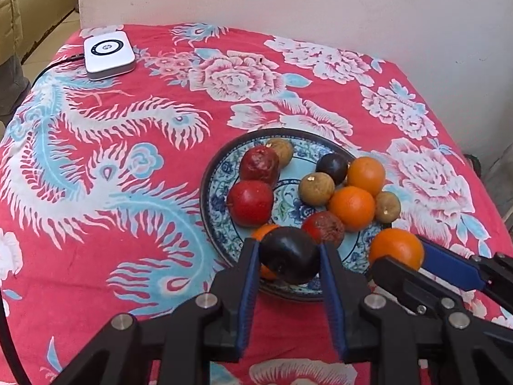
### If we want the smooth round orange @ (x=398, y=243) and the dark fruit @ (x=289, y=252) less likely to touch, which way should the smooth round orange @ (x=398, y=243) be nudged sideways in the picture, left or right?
Right

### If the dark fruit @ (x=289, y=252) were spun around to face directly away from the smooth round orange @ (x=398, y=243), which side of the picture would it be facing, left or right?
Left

